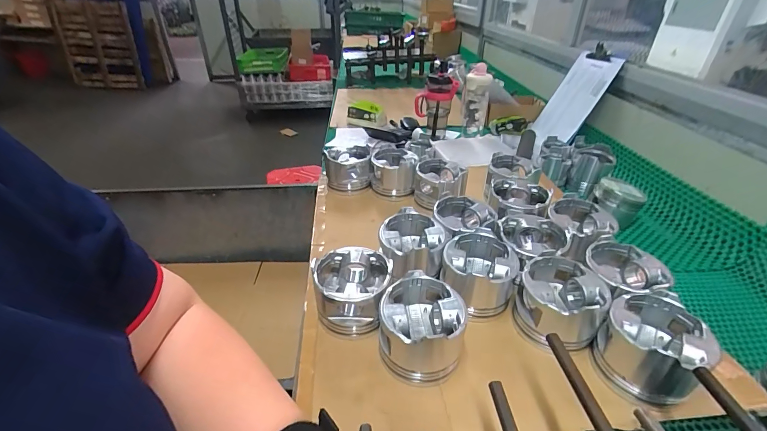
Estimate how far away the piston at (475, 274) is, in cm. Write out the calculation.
Edge pixels: (479, 232), (479, 317)
Real size ≈ 12.3 cm
Size in pixels = 317 - 232 = 85 px
Focal length ≈ 360 px
Depth = focal length * real size / size in pixels = 360 * 12.3 / 85 = 52.1 cm
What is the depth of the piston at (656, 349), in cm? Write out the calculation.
Edge pixels: (614, 299), (712, 368)
Real size ≈ 13.7 cm
Size in pixels = sqrt((712 - 614)^2 + (368 - 299)^2) = 120 px
Depth = focal length * real size / size in pixels = 360 * 13.7 / 120 = 41.1 cm
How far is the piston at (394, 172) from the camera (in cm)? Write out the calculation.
Edge pixels: (393, 147), (393, 197)
Real size ≈ 10.8 cm
Size in pixels = 197 - 147 = 50 px
Depth = focal length * real size / size in pixels = 360 * 10.8 / 50 = 77.8 cm
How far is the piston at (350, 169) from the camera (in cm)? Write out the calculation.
Edge pixels: (324, 167), (370, 167)
Real size ≈ 10.4 cm
Size in pixels = 370 - 324 = 46 px
Depth = focal length * real size / size in pixels = 360 * 10.4 / 46 = 81.4 cm
